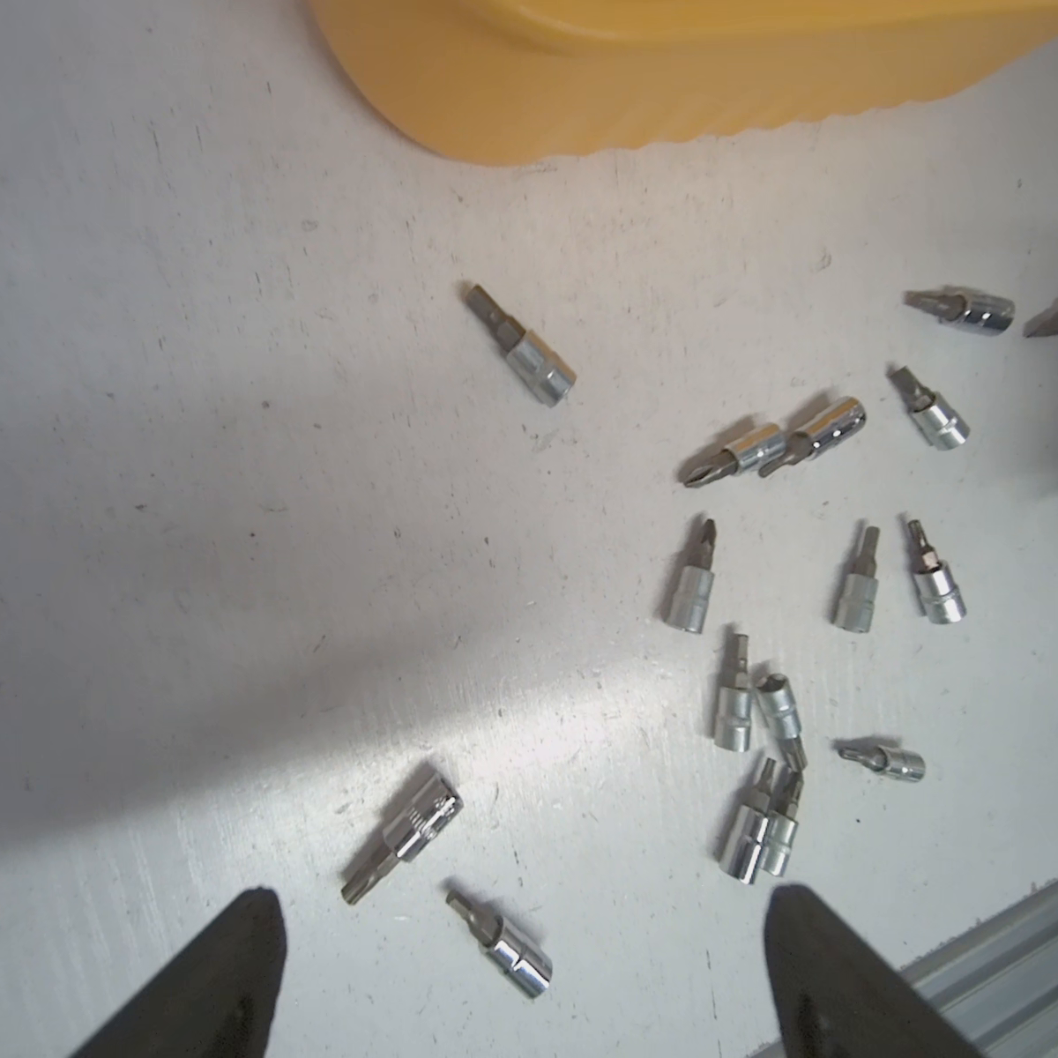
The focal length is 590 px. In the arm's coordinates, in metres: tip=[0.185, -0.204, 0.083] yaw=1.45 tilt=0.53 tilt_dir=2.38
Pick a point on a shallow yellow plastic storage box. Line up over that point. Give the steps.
Shallow yellow plastic storage box: at (507, 82)
Spot straight below the gripper: (388, 734)
Error right in the image ≈ 0.012 m
Error up in the image ≈ 0.129 m
Image right, in the arm's axes = (cos(yaw), sin(yaw)) = (cos(1.45), sin(1.45)) = (0.121, 0.993)
Image up, in the arm's axes = (-sin(yaw), cos(yaw)) = (-0.993, 0.121)
Move = error right · image right + error up · image up = 0.012 · (0.121, 0.993) + 0.129 · (-0.993, 0.121) = (-0.127, 0.028) m
Goal = tip + move = (0.185, -0.204) + (-0.127, 0.028) = (0.058, -0.176) m
Distance to move = √((-0.127)² + 0.028²) = 0.130 m
Already lined up (within 0.02 m)? 0.130 ≥ 0.02, so no
